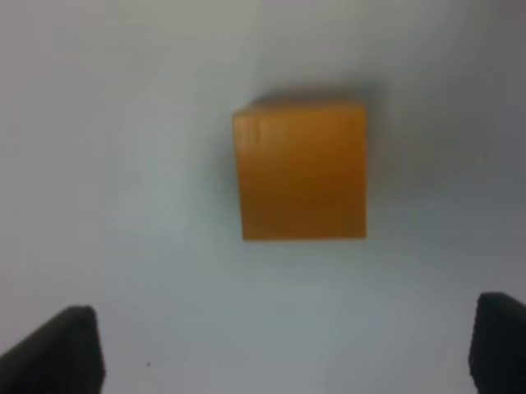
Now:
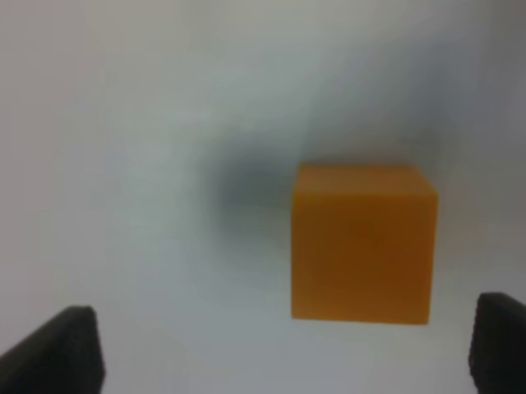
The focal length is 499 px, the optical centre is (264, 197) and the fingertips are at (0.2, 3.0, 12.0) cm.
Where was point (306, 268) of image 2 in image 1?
[253, 192]
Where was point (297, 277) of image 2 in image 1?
[246, 201]
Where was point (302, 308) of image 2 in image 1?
[252, 229]
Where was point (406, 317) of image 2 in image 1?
[346, 230]
